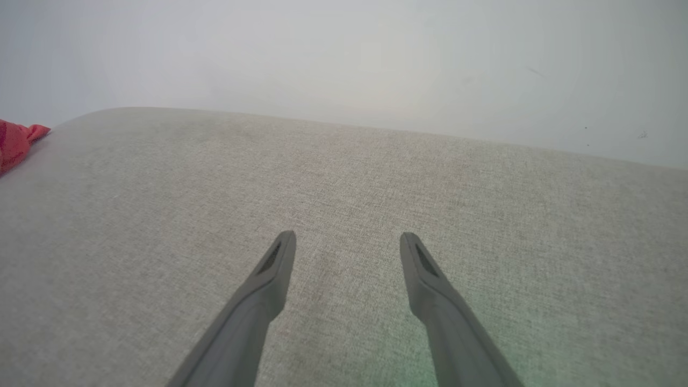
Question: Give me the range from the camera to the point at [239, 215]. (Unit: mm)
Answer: The photo places the point at [239, 215] at a depth of 177 mm.

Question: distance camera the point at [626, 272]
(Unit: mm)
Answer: Measured from the camera, the point at [626, 272] is 123 mm away.

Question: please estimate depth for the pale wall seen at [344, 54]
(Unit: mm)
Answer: The depth of the pale wall seen at [344, 54] is 380 mm.

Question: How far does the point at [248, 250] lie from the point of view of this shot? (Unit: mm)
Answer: From where the picture was taken, the point at [248, 250] is about 154 mm away.

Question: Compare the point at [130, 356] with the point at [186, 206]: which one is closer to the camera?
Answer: Between the point at [130, 356] and the point at [186, 206], the lens is nearest to the point at [130, 356].

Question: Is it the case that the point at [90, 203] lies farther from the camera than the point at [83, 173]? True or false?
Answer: False.

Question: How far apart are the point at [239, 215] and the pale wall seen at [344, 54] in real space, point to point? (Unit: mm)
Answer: The direct distance between the point at [239, 215] and the pale wall seen at [344, 54] works out to 303 mm.

